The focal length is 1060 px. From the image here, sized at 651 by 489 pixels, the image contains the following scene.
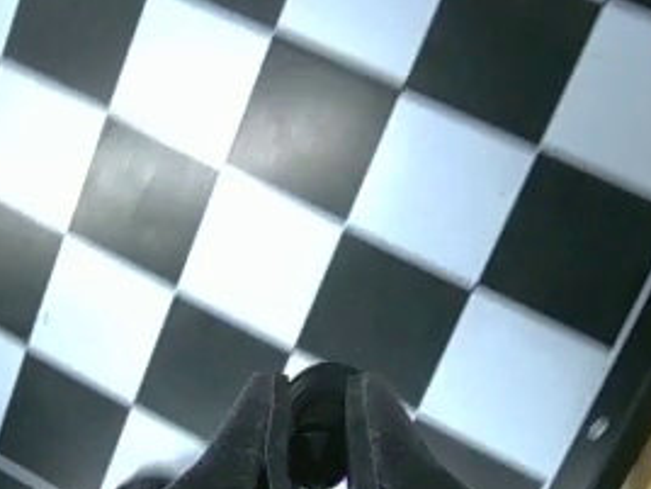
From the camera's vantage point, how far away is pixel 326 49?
229 mm

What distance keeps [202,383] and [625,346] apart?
0.097 meters

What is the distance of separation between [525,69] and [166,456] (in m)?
0.123

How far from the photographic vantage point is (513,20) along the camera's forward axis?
0.216 metres

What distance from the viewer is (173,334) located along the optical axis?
24.9 centimetres

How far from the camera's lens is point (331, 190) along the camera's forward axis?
0.763 feet

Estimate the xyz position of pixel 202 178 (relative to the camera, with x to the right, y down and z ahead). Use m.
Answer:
(-0.028, -0.015, 0.242)

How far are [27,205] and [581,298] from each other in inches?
5.23

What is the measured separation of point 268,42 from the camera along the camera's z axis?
0.765ft

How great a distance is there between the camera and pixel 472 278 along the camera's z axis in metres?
0.225

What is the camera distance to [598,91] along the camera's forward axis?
213 mm

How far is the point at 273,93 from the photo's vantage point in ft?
0.769

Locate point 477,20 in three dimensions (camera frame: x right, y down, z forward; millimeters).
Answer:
(31, -46, 219)

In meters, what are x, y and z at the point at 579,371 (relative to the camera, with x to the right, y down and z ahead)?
(0.053, 0.027, 0.221)

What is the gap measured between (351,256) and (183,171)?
4.4 cm

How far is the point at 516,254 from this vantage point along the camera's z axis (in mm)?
222
